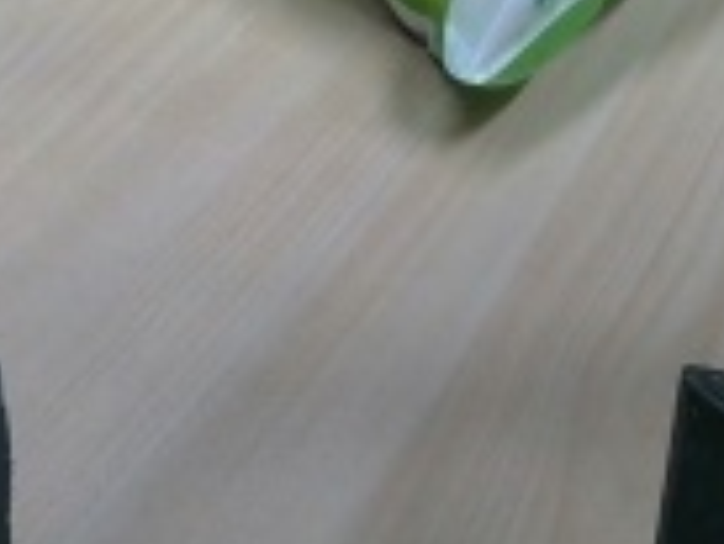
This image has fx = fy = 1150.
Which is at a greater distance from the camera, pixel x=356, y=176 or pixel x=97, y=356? Pixel x=356, y=176
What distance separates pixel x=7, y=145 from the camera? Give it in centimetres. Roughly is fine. 23cm
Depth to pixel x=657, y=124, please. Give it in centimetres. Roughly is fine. 27cm
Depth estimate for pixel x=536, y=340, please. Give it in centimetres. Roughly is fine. 22cm
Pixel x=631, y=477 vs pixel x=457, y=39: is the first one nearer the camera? Yes
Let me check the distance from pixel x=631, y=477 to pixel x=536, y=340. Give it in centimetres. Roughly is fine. 3cm
